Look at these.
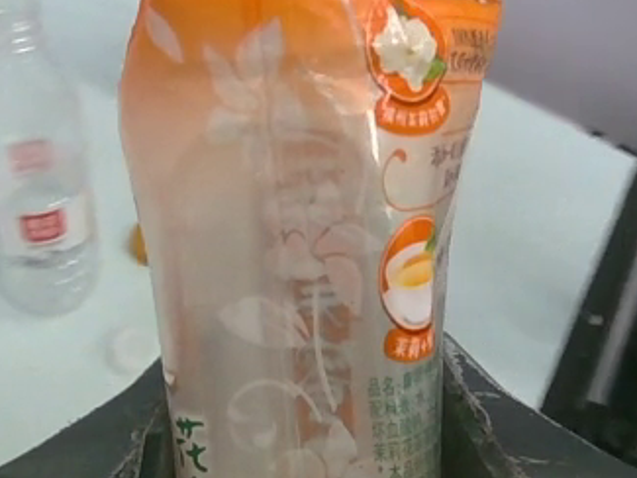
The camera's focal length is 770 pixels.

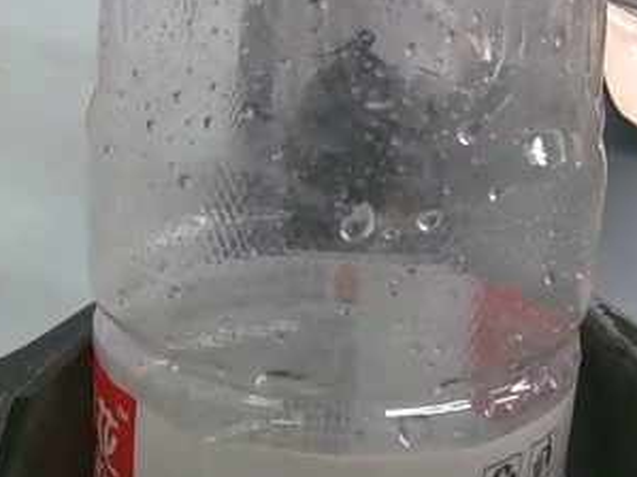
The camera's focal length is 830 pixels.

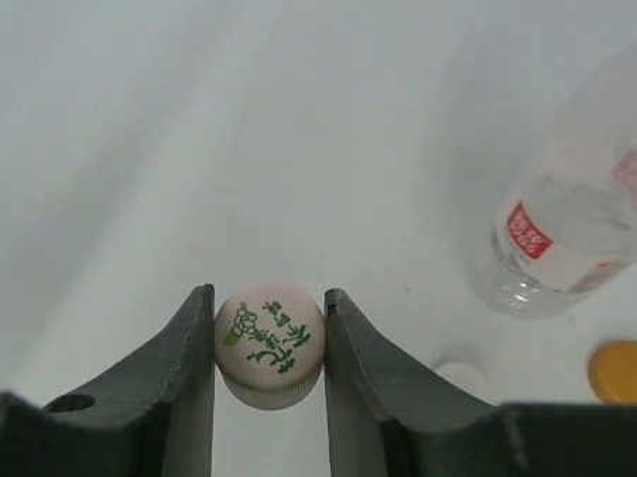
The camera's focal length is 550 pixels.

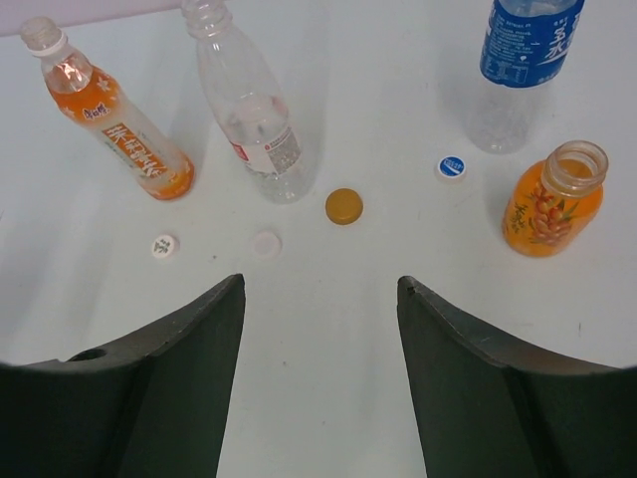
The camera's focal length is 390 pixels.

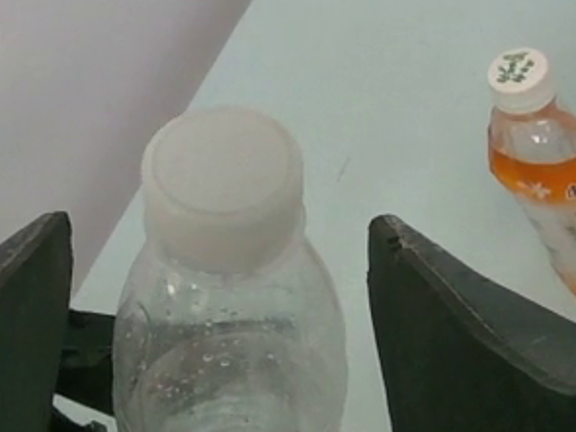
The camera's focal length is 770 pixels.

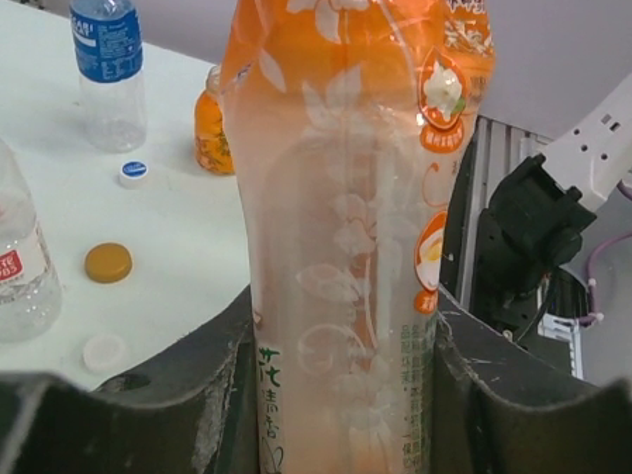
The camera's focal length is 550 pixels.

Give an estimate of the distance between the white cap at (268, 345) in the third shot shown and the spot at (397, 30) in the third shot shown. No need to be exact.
about 353 millimeters
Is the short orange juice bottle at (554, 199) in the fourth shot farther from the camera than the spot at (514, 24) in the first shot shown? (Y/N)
N
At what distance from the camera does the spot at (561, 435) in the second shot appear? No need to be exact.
about 103 millimeters
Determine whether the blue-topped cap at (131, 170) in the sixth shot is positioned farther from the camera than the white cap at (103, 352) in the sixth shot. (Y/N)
Y
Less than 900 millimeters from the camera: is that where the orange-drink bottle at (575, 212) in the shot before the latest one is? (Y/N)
Y
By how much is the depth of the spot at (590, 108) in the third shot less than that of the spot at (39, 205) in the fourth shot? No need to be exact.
307 millimeters
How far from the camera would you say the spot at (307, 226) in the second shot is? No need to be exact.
about 78 millimeters
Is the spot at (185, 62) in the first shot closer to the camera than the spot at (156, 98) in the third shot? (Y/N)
Y
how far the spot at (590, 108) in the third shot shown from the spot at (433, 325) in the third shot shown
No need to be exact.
about 163 millimeters
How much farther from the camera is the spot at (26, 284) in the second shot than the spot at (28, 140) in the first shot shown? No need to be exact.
93 millimeters
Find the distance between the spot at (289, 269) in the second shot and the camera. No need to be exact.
about 79 millimeters
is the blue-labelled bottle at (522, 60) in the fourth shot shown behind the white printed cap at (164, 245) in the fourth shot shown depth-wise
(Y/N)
N
